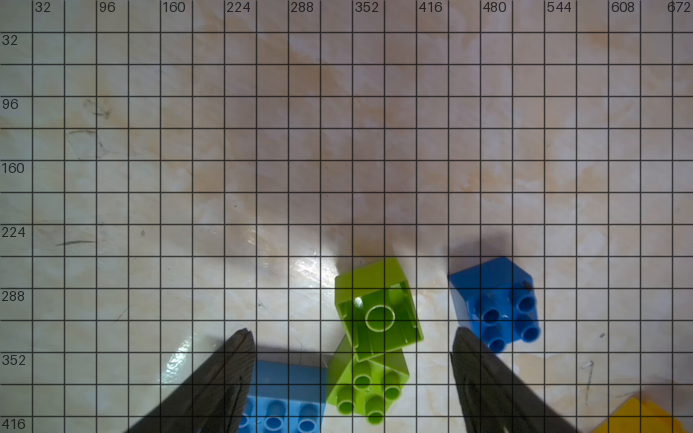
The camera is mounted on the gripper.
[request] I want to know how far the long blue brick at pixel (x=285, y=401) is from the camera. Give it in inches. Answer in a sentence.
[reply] From the viewpoint of this photo, the long blue brick at pixel (x=285, y=401) is 4.7 inches away.
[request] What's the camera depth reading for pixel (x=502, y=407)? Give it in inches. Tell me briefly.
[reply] Pixel (x=502, y=407) has a depth from the camera of 2.7 inches.
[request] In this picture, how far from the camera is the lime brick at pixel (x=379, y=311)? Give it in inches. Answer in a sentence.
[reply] Seen from the camera, the lime brick at pixel (x=379, y=311) lies at a depth of 4.4 inches.
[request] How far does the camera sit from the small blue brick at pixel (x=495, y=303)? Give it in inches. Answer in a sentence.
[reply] The distance between the lens and the small blue brick at pixel (x=495, y=303) is 4.4 inches.
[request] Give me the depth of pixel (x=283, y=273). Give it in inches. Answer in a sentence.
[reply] Seen from the camera, pixel (x=283, y=273) lies at a depth of 4.8 inches.
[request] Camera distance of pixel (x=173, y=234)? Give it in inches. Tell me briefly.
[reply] Pixel (x=173, y=234) appears at a camera distance of 4.4 inches.
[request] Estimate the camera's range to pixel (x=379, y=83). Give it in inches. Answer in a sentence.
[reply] The distance between the camera and pixel (x=379, y=83) comes out to 4.0 inches.
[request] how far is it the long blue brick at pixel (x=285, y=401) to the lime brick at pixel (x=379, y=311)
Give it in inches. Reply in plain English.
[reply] Straight-line distance, the long blue brick at pixel (x=285, y=401) to the lime brick at pixel (x=379, y=311): 2.5 inches.
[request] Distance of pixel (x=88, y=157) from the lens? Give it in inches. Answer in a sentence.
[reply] From where the picture was taken, pixel (x=88, y=157) is about 4.0 inches away.
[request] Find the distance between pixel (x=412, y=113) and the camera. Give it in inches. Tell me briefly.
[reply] Looking through the camera, pixel (x=412, y=113) is about 4.1 inches away.
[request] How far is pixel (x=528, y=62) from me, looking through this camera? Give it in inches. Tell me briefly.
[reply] Along the camera's viewing axis, pixel (x=528, y=62) is 4.0 inches out.
